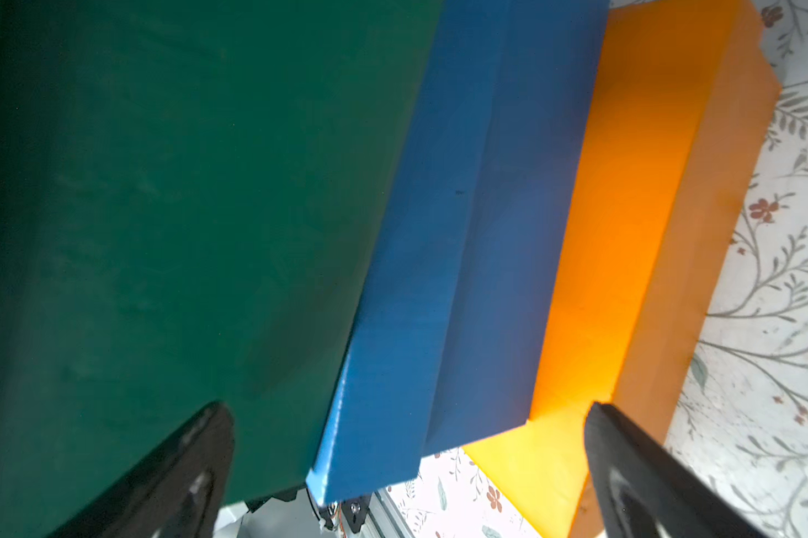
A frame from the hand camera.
- Does reaching the green shoebox at pixel (157, 145) mean moving the hand left or right?
= left
- In gripper-forward terms, how far away is the green shoebox at pixel (157, 145) from the tips? (Unit: millimeters) Just the number.
= 14
- In the tool frame, what's the up/down move from the current aim to the green shoebox at pixel (157, 145)? (Unit: millimeters) Just the number. Use signs: + is up.
= 64
